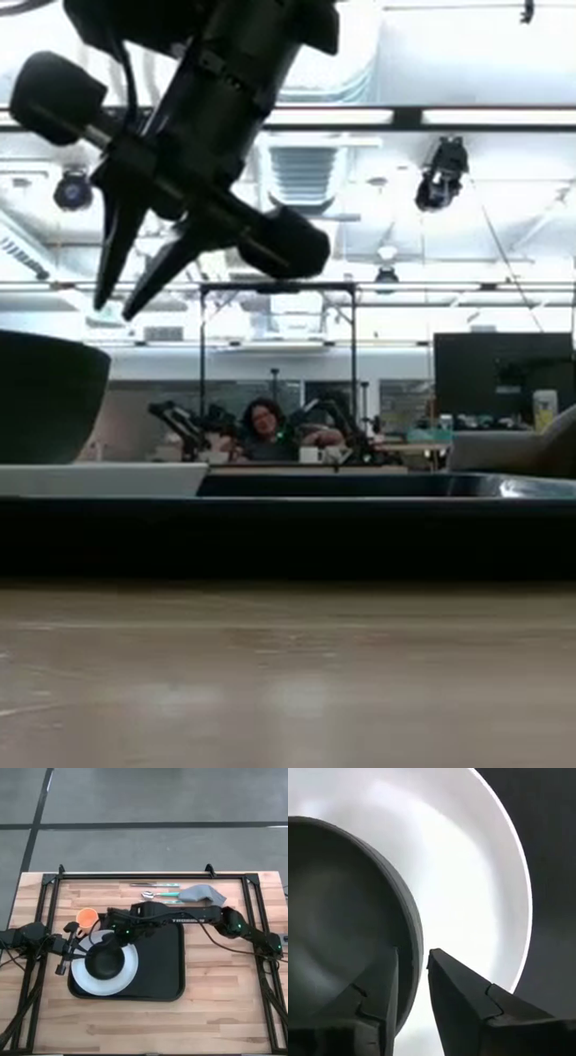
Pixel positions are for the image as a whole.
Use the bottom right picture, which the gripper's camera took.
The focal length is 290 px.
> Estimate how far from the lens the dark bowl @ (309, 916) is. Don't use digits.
Twenty centimetres
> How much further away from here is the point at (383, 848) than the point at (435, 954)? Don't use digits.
Twelve centimetres
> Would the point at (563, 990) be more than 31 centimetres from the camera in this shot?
Nope
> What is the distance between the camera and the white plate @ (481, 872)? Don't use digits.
Twenty centimetres
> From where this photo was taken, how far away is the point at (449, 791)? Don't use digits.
Nineteen centimetres
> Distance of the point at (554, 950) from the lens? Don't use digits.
Twenty-one centimetres
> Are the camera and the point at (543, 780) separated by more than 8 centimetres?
Yep
